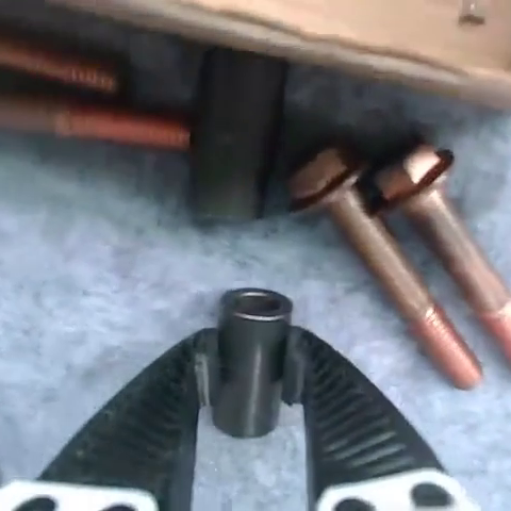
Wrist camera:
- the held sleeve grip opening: 1.5 centimetres
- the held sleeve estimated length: 3.6 centimetres
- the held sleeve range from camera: 10.6 centimetres
